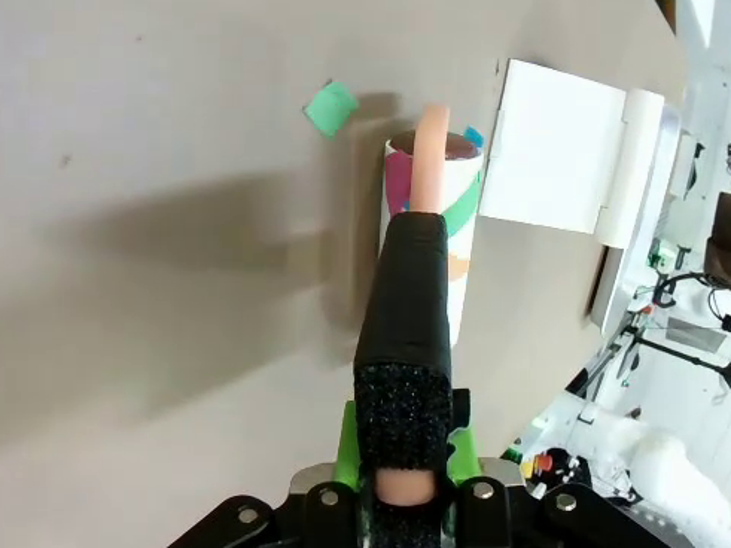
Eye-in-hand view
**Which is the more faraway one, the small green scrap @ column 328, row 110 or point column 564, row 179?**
point column 564, row 179

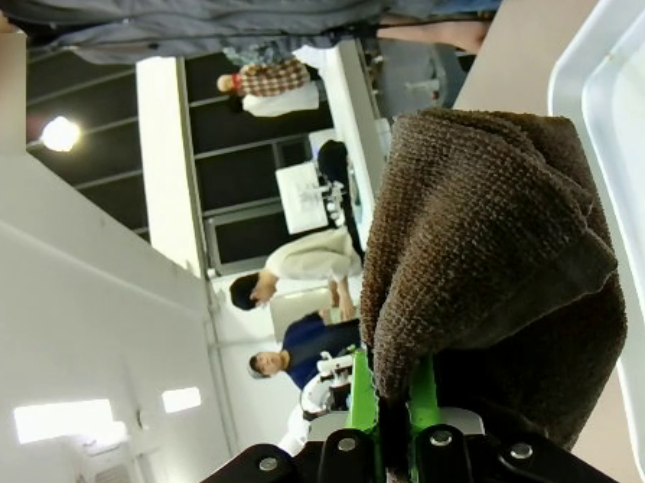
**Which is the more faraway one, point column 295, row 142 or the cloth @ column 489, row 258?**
point column 295, row 142

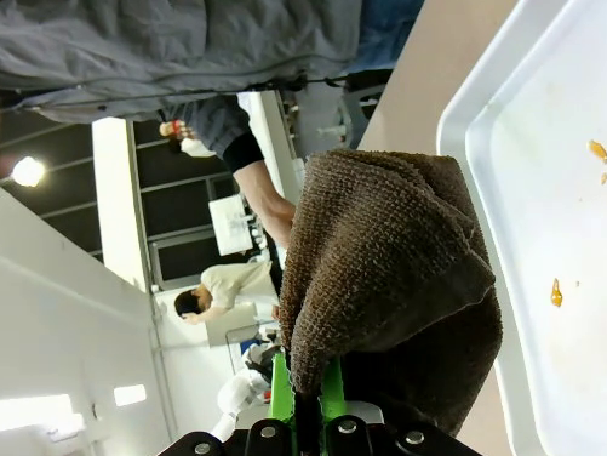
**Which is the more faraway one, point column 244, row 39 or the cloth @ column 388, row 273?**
point column 244, row 39

